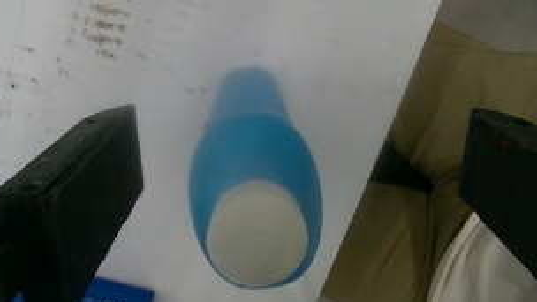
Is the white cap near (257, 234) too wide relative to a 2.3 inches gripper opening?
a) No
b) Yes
a) No
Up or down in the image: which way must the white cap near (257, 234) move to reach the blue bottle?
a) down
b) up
b) up
